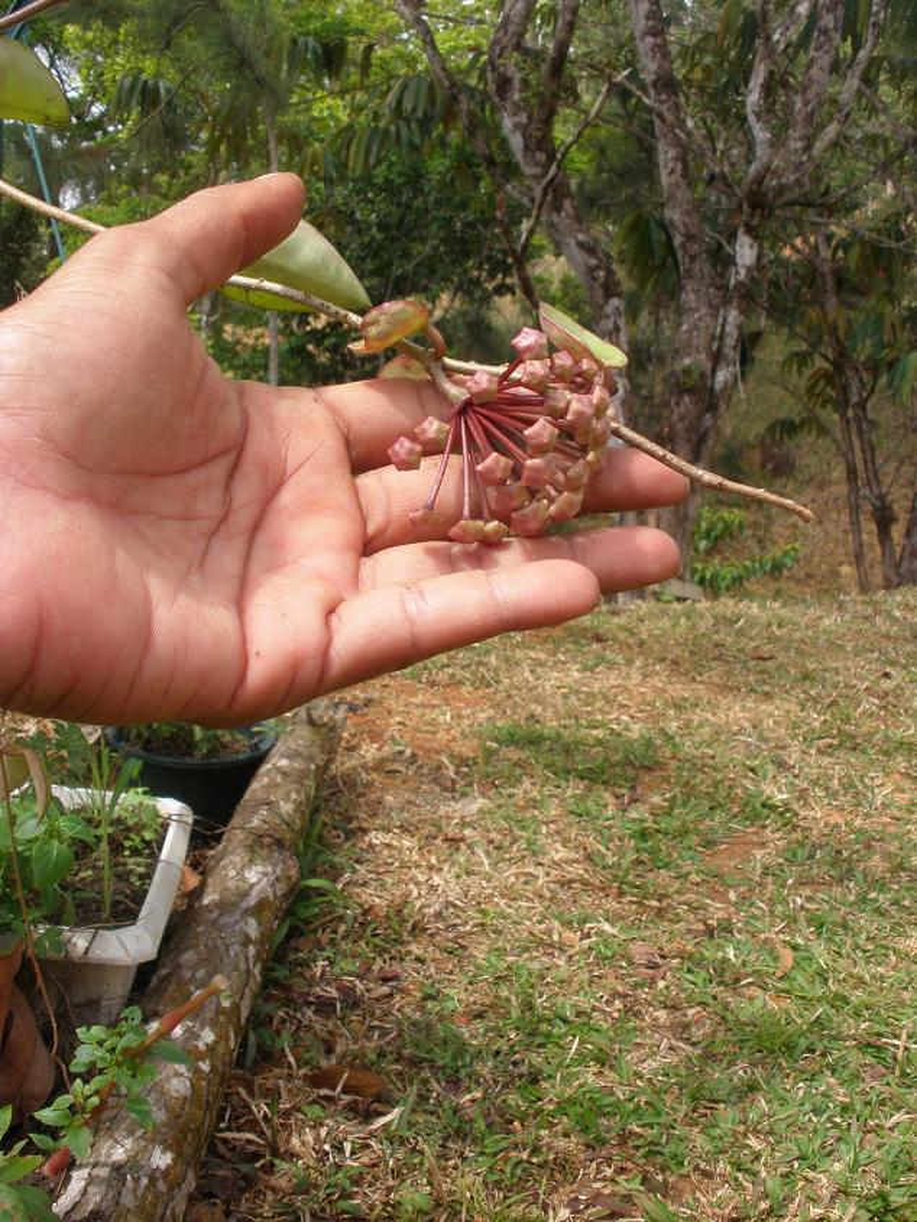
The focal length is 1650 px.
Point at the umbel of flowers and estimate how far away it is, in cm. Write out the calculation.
Pixel: (518, 440)
Edge pixels: (437, 524), (611, 347)
Size in the image = √((611 − 437)² + (524 − 347)²) = 248 px
Physical size ≈ 6.7 cm
Depth = focal length × physical size / size in the image = 1650 × 6.7 / 248 = 44.6 cm
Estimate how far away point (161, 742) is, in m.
0.685
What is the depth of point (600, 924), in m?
0.574
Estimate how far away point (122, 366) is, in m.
0.421
